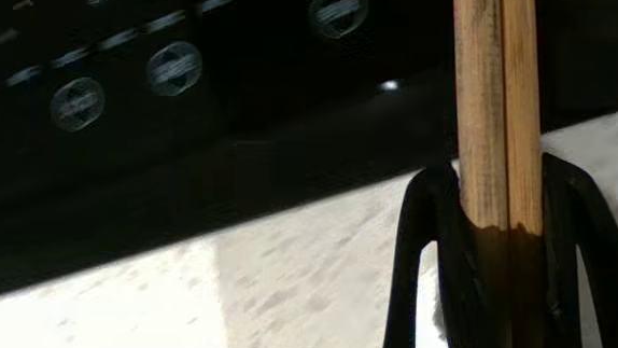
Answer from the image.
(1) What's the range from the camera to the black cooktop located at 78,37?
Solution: 0.214 metres
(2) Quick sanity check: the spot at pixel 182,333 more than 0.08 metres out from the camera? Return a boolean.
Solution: true
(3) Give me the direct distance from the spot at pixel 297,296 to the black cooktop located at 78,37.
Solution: 0.096 metres
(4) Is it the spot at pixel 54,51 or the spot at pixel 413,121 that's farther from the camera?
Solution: the spot at pixel 54,51
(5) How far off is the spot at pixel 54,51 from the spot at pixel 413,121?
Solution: 0.108 metres
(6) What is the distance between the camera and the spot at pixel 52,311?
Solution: 0.224 metres
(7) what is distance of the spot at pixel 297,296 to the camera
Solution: 0.192 metres
